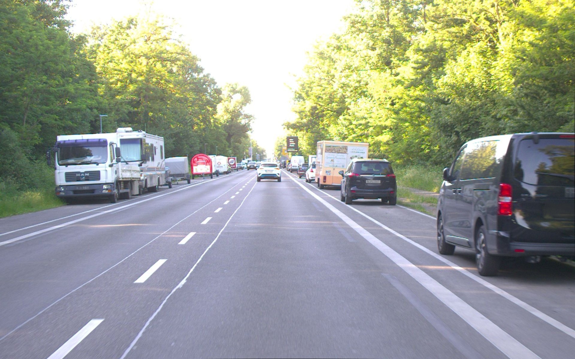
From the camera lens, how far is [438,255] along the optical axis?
16934 millimetres

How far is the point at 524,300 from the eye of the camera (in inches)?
452

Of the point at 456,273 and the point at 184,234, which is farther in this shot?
the point at 184,234

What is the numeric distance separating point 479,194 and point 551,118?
22.7 meters

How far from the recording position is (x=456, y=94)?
5040cm

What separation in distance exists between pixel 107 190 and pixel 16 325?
101 ft

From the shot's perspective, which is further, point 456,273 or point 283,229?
point 283,229

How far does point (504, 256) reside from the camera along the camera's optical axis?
12.9 m

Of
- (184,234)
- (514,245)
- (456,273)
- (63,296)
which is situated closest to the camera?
(63,296)

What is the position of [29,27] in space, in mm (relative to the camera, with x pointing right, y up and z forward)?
(-14674, 8467, 58772)

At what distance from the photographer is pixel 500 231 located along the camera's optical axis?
13.0 meters

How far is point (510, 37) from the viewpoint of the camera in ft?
167

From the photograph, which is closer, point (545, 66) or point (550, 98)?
point (545, 66)

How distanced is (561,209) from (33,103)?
4374cm

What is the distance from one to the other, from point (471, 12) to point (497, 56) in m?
6.78

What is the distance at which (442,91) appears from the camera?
53969 mm

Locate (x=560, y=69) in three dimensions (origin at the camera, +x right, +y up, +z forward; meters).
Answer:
(8.83, 3.39, 32.90)

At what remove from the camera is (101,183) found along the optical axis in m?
40.2

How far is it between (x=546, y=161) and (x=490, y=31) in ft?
137

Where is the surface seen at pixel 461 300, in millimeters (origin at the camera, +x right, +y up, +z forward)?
(1968, -1382, 11460)

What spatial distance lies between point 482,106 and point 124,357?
40396 millimetres

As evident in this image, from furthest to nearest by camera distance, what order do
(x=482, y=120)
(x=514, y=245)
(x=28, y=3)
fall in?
(x=28, y=3) → (x=482, y=120) → (x=514, y=245)

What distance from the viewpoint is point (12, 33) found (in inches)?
2142
